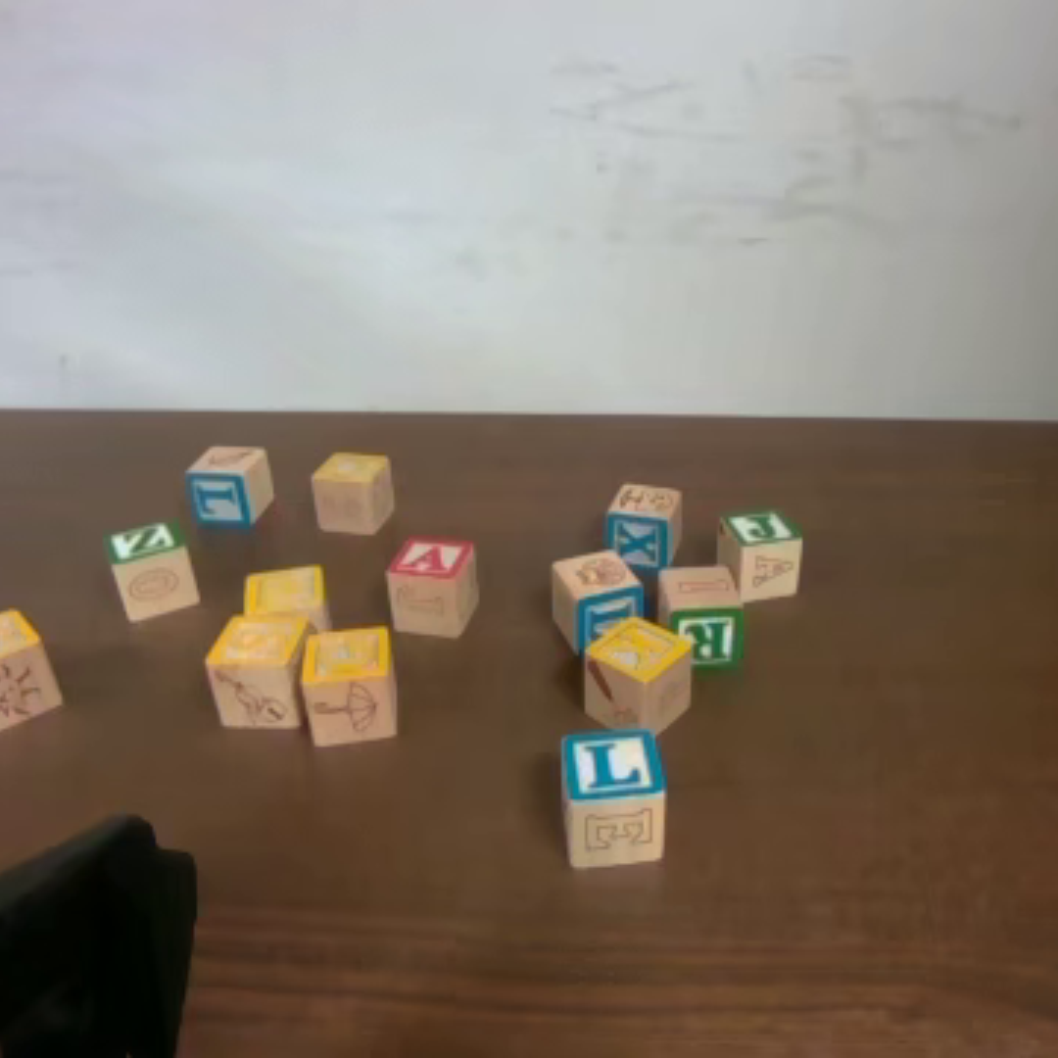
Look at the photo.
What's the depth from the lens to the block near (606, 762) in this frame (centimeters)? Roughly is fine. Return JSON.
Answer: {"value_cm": 30}
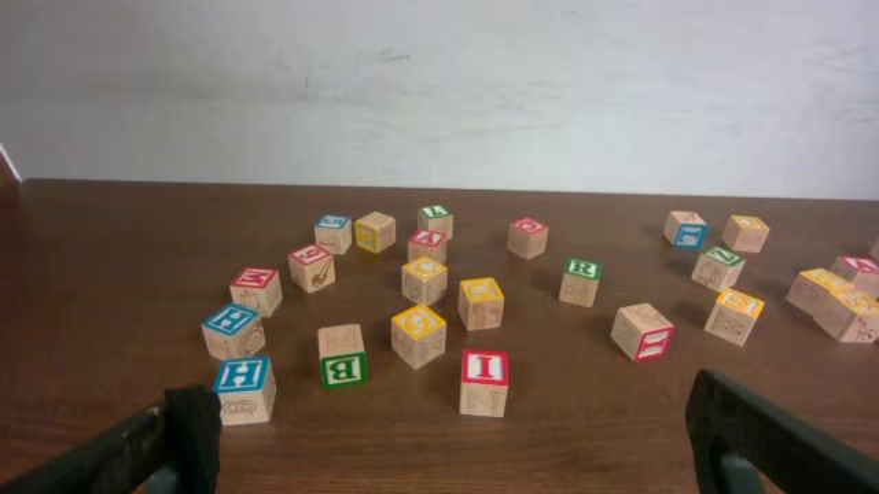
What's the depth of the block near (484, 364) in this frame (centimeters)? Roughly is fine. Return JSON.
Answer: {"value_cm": 29}
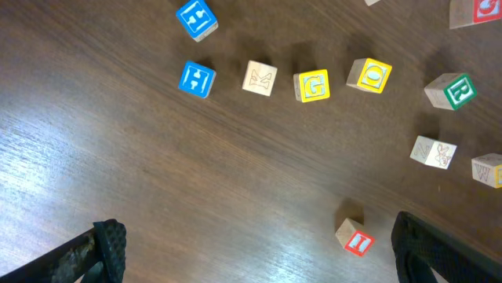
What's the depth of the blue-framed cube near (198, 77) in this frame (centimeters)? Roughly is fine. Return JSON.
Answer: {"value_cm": 26}
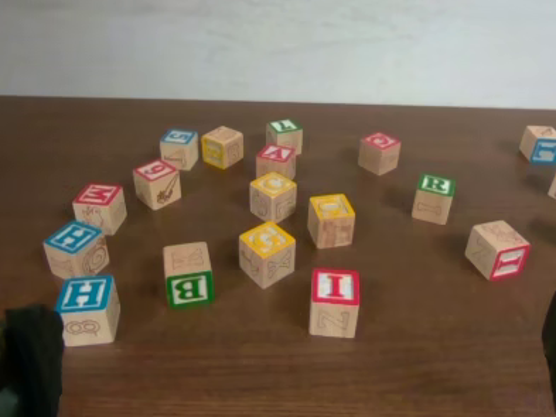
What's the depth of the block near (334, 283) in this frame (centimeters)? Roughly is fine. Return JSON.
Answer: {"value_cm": 29}
